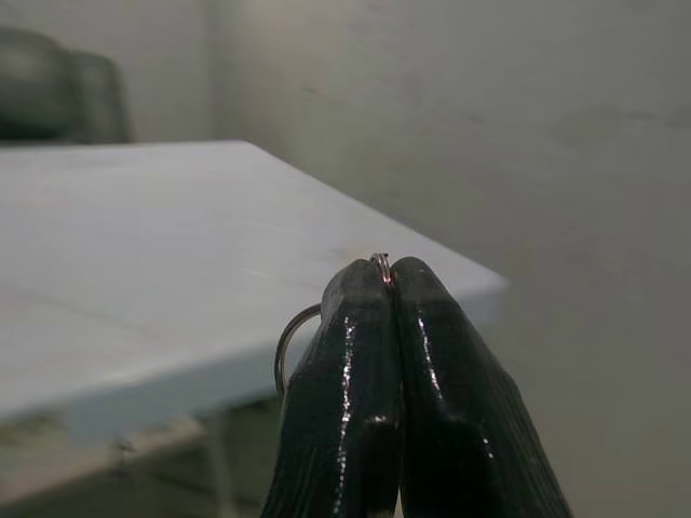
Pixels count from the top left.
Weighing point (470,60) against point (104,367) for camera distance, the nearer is point (104,367).
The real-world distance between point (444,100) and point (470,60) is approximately seven centimetres.
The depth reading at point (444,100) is seventy-six centimetres.
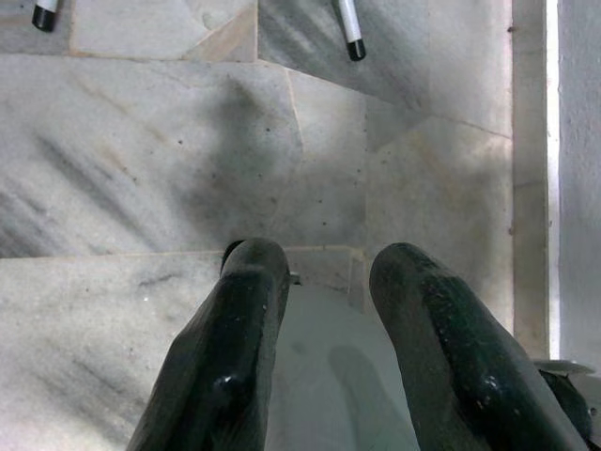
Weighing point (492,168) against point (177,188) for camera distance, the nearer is point (177,188).
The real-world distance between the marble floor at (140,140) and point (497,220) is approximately sixty-five centimetres.
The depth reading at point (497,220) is seventy-two centimetres.
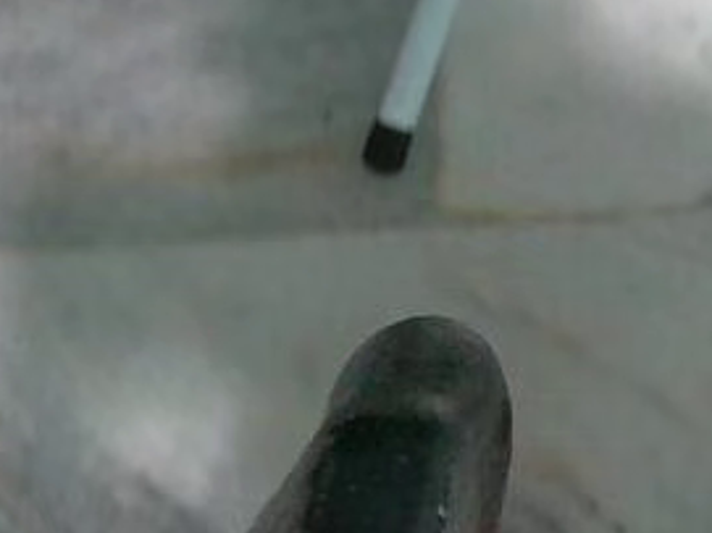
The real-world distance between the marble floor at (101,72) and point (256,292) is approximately eighteen centimetres.
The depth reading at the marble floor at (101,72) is seventy-three centimetres.
